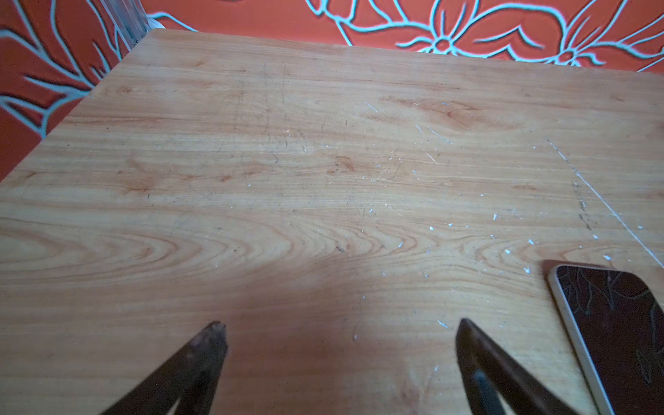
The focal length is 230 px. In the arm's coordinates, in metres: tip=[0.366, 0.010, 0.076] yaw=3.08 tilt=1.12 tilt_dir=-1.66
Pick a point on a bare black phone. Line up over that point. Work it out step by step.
Bare black phone: pixel (609, 309)
Going straight down, the gripper lands at: (329, 353)
Offset right in the image ≈ 0.202 m
Offset up in the image ≈ 0.024 m
Image right, in the arm's axes = (cos(yaw), sin(yaw)) = (cos(3.08), sin(3.08)) = (-0.998, 0.062)
Image up, in the arm's axes = (-sin(yaw), cos(yaw)) = (-0.062, -0.998)
Move = offset right * image right + offset up * image up = 0.202 * (-0.998, 0.062) + 0.024 * (-0.062, -0.998) = (-0.203, -0.011) m
Target = tip + move = (0.366, 0.010) + (-0.203, -0.011) = (0.163, -0.001) m
Length of the move = sqrt((-0.203)^2 + (-0.011)^2) = 0.203 m
Lined up before the move (within 0.02 m)? 0.203 >= 0.02, so no
